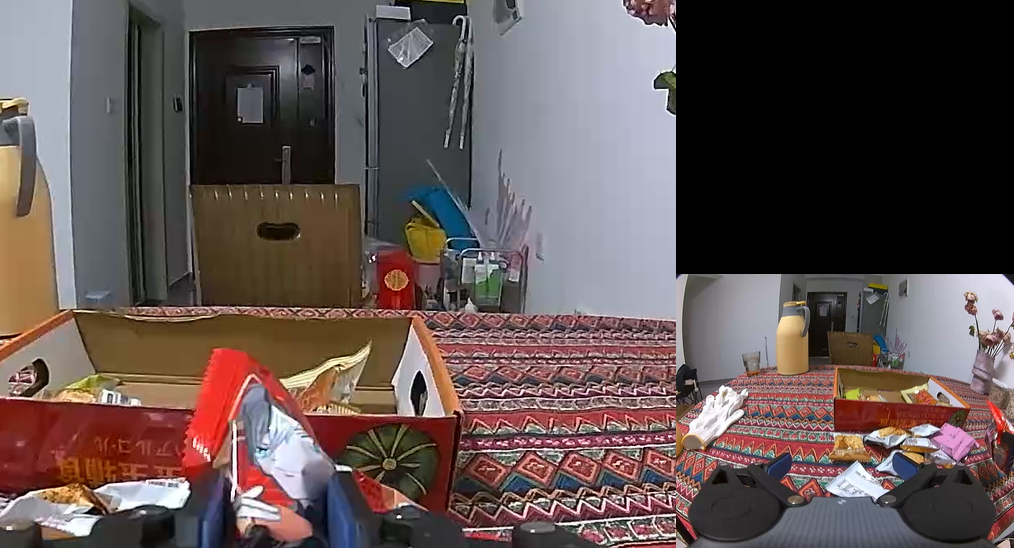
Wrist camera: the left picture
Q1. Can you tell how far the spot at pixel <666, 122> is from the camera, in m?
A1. 1.159 m.

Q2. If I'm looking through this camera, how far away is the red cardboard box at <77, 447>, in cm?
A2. 32.8 cm.

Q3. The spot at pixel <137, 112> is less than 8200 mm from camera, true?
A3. Yes.

